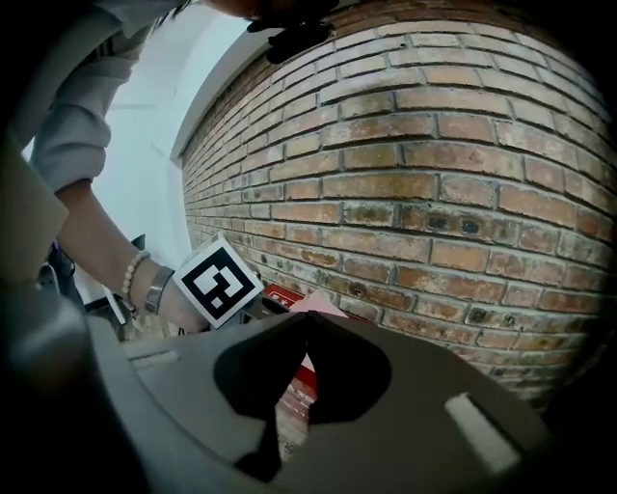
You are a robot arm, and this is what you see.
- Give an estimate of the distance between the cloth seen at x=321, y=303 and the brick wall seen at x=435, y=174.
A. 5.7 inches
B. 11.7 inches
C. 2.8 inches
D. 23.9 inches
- B
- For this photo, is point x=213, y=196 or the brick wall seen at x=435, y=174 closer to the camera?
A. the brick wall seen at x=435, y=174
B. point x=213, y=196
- A
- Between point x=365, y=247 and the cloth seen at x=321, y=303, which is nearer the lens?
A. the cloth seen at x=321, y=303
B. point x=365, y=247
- A
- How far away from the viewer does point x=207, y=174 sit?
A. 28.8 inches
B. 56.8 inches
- A
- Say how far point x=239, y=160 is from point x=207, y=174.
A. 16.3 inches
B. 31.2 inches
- A
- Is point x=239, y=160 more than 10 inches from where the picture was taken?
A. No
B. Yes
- B
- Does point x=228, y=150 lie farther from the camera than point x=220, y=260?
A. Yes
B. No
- A
